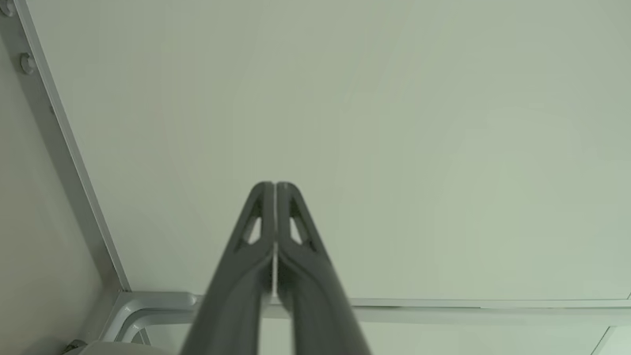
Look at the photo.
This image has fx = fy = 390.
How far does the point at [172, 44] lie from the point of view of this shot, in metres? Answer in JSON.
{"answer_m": 0.573}
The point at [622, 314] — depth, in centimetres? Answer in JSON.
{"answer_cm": 87.7}
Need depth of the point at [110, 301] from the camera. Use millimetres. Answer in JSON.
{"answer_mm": 941}
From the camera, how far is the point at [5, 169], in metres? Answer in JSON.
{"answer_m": 0.582}
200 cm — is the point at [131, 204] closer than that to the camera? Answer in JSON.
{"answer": true}
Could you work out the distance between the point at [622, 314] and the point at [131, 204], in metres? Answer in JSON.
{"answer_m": 1.049}
